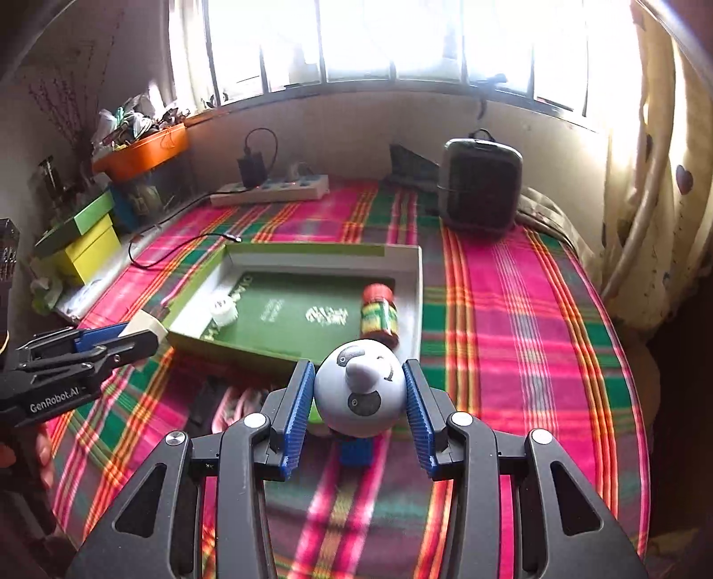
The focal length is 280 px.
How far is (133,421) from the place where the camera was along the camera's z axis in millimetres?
179

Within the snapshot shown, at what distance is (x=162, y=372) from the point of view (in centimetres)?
22.1

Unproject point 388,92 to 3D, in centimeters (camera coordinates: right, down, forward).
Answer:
(6.4, -39.2, 41.1)

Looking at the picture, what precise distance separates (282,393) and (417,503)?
0.415ft

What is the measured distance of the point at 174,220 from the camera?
50.4 cm

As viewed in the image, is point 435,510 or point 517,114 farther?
point 517,114

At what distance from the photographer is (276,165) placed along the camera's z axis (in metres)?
0.56

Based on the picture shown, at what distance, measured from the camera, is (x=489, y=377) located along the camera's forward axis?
0.661 ft

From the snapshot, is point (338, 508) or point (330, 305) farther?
point (330, 305)

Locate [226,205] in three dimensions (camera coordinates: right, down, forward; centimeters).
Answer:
(-27.2, -19.9, 51.4)

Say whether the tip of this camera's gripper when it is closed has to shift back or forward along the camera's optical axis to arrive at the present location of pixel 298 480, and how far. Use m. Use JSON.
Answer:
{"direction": "forward", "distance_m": 0.026}

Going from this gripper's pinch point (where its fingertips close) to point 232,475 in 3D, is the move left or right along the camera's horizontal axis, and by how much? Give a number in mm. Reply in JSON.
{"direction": "left", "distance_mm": 32}

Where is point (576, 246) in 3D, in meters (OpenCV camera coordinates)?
(0.403, -0.097, 0.372)

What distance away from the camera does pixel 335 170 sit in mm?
543

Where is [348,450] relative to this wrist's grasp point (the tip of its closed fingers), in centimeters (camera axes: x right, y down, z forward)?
(-0.5, 6.2, 3.1)

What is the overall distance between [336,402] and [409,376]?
0.101 feet

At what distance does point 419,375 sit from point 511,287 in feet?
0.77

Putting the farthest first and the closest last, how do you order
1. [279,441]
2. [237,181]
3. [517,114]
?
[237,181] → [517,114] → [279,441]

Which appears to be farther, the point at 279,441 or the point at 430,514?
the point at 430,514

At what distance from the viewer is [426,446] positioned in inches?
2.85

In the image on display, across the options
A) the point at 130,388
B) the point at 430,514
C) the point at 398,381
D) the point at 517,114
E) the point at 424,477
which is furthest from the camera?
the point at 517,114

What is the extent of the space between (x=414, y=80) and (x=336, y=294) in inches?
17.25

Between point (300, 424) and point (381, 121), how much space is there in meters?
0.54

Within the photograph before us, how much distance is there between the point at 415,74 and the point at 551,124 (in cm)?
28.8

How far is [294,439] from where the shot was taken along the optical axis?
79 mm

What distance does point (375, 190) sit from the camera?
0.49 meters

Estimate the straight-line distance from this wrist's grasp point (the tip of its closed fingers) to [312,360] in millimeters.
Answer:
105
